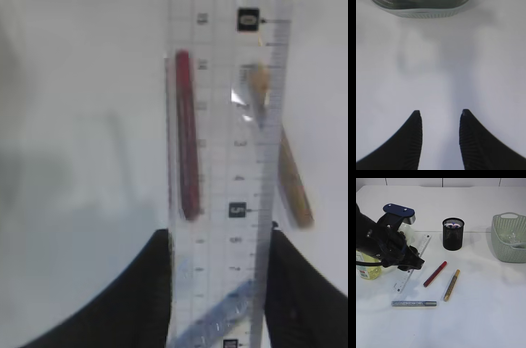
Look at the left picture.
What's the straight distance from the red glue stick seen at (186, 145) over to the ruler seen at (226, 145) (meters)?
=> Around 0.01 m.
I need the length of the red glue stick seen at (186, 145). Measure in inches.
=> Around 2 in.
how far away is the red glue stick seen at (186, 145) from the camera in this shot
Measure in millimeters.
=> Around 104 mm.
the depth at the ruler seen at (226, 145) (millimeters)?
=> Around 102 mm.
